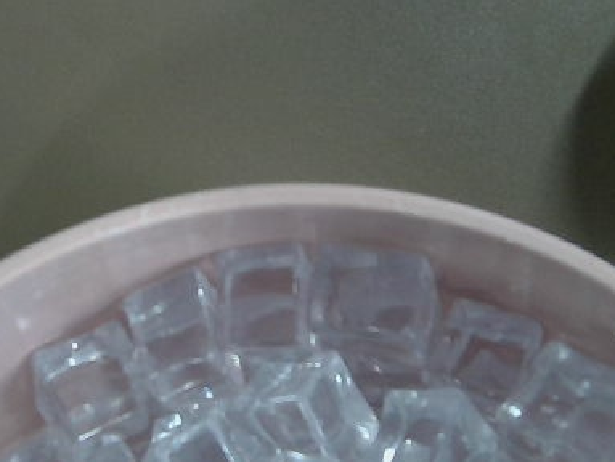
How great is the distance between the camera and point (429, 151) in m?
0.22

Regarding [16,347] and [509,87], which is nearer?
[16,347]

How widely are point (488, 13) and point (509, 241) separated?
0.236ft

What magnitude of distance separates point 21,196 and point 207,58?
0.223 feet

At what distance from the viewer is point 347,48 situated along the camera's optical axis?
0.22 m

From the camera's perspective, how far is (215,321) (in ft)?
0.55

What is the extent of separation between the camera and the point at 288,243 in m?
0.17

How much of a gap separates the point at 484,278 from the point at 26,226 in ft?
0.42

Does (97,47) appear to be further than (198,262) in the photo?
Yes

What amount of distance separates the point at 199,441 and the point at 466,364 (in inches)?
2.43

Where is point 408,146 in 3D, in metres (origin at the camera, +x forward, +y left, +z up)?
(0.220, -0.029, 0.025)

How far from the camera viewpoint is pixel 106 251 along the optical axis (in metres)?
0.17

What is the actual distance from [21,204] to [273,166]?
7.5 centimetres

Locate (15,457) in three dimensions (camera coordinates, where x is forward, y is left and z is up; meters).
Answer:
(0.164, 0.066, -0.051)

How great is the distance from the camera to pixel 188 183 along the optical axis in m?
0.22

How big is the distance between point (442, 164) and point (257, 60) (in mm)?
62

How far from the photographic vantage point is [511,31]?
221mm

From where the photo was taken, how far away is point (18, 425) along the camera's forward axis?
0.557 ft

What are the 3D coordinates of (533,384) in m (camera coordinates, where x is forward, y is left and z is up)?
(0.166, -0.049, -0.033)

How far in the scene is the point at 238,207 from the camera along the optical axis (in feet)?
0.57

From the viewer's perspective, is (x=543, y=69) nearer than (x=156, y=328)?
No
